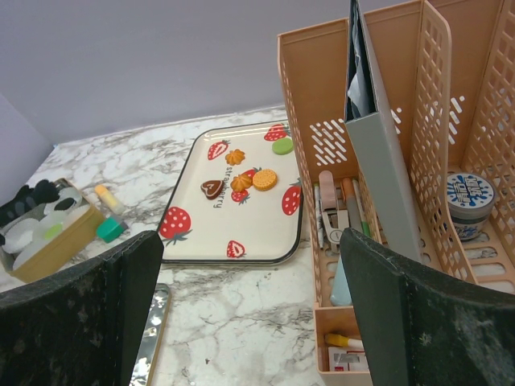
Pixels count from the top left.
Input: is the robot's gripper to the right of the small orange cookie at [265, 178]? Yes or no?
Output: no
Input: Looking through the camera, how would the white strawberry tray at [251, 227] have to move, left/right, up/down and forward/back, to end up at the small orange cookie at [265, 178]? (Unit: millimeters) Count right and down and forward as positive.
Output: 26, -85, 53
